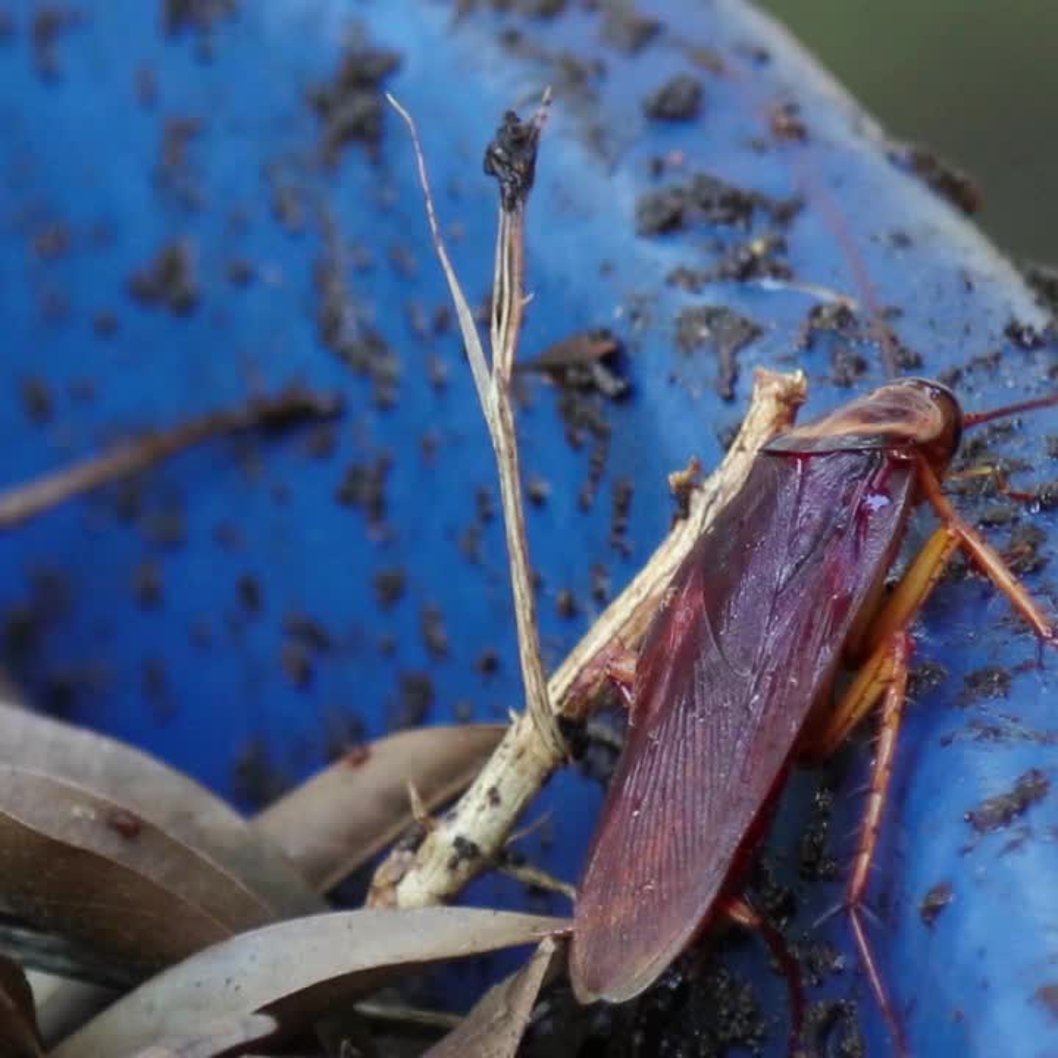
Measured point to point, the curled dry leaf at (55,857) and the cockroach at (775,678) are 0.040 m apart.
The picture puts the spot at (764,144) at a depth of 0.169 m.
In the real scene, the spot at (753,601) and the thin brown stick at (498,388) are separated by 0.021 m, point to point.
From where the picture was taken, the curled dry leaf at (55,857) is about 0.149 m away.
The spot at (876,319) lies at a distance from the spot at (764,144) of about 0.016 m.
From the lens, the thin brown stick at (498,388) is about 0.143 m away.
